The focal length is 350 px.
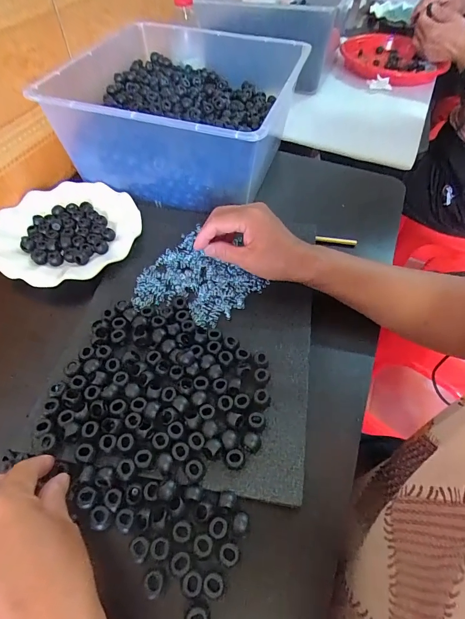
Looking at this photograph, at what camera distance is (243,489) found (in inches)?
11.28

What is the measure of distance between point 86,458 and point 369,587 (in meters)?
0.246

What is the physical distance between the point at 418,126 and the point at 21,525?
2.852 feet

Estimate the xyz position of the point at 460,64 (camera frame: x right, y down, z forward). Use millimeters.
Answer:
(487, -525, 747)

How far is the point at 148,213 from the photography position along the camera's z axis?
0.476m

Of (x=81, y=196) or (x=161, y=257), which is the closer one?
(x=161, y=257)

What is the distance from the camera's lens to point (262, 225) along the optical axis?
367 mm

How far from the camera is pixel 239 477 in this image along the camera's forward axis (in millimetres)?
292

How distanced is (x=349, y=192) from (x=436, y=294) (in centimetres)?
34.7

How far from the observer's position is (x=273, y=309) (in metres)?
0.398

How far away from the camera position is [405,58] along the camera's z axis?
86.3cm

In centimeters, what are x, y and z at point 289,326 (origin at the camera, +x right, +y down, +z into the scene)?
(6.2, 1.9, 38.4)

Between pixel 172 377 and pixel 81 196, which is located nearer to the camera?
pixel 172 377

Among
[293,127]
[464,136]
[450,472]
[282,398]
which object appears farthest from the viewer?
[464,136]

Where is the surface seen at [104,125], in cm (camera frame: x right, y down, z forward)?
(-15.3, -22.0, 41.8)

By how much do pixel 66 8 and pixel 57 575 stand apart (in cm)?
66.2

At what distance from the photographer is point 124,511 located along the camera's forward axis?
0.274 metres

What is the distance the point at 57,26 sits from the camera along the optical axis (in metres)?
0.468

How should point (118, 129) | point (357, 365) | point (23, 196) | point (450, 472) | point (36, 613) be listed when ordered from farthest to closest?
point (23, 196) > point (118, 129) > point (357, 365) > point (450, 472) > point (36, 613)

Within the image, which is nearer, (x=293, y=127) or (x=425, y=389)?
(x=293, y=127)

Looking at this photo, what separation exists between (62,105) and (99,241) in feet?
0.523

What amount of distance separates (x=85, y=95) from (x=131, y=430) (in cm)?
48.6

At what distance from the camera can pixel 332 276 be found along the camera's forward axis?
0.370m
